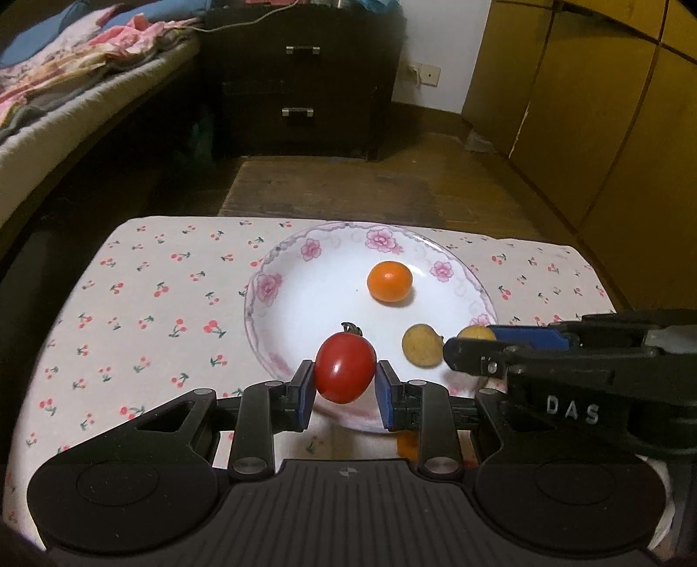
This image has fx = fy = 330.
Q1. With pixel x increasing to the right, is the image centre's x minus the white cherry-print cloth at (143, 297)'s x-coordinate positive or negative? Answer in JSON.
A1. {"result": "positive"}

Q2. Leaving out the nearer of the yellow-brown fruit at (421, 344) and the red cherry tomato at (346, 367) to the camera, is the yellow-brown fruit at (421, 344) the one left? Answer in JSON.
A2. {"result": "yes"}

